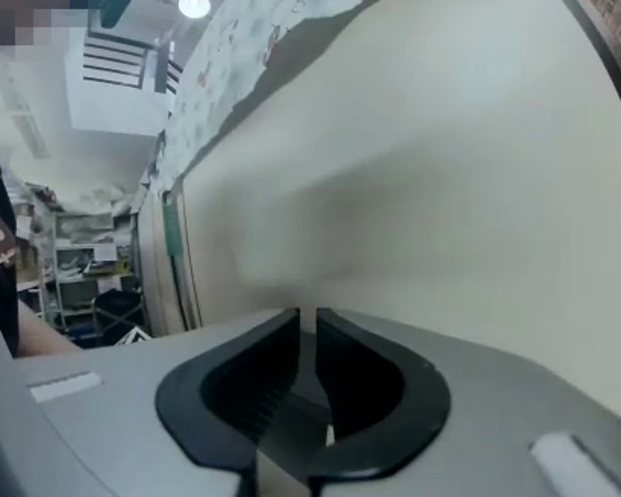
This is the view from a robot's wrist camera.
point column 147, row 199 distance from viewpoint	1370 mm
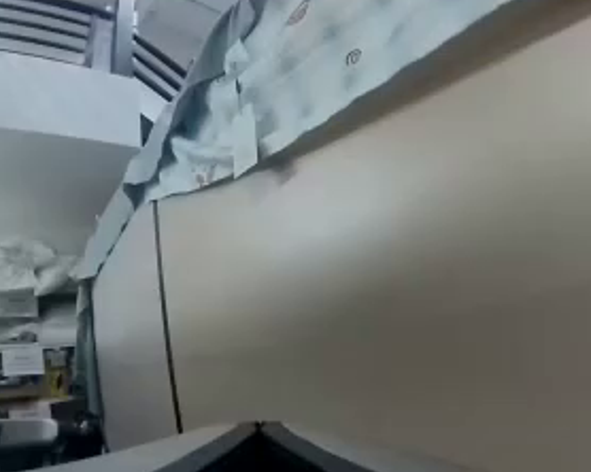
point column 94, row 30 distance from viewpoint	2099 mm
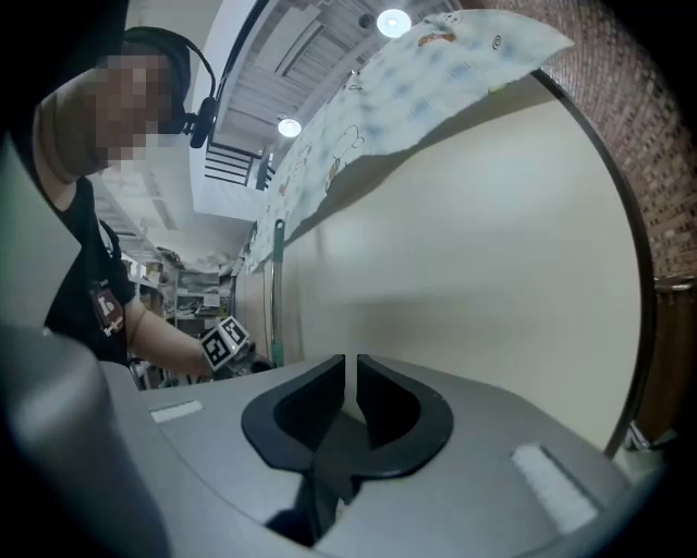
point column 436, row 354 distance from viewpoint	145 mm
